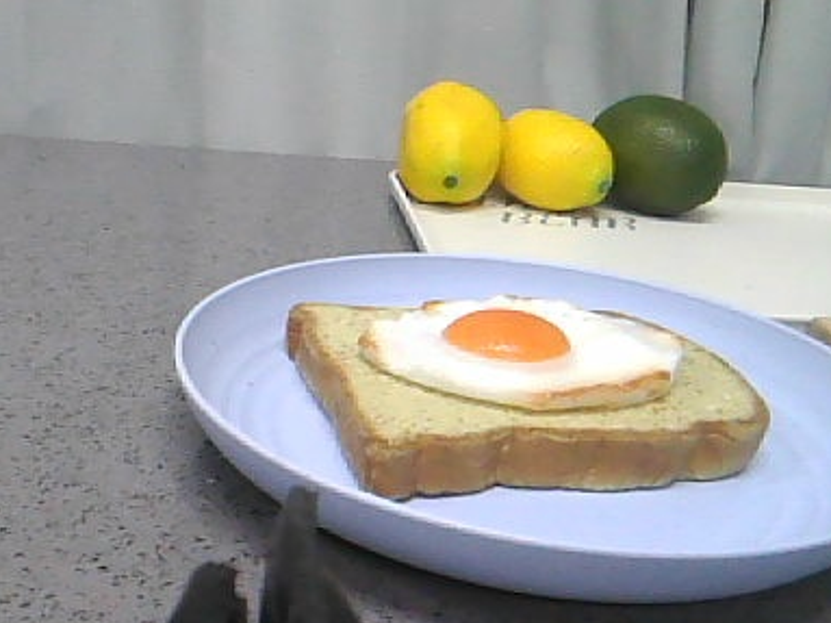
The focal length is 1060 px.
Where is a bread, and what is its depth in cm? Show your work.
Location: (413, 439)
Edges: (316, 397), (763, 434)
Apparent span = √((763 − 316)² + (434 − 397)²) = 449 px
True span ≈ 13.8 cm
Distance = focal length × true span / apparent span = 1060 × 13.8 / 449 = 32.6 cm
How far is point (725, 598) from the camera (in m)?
0.282
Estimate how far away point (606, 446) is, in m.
0.312
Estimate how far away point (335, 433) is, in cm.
34.1
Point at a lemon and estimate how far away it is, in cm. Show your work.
Location: (558, 161)
Edges: (506, 153), (612, 168)
Apparent span = √((612 − 506)² + (168 − 153)²) = 107 px
True span ≈ 6.1 cm
Distance = focal length × true span / apparent span = 1060 × 6.1 / 107 = 60.4 cm
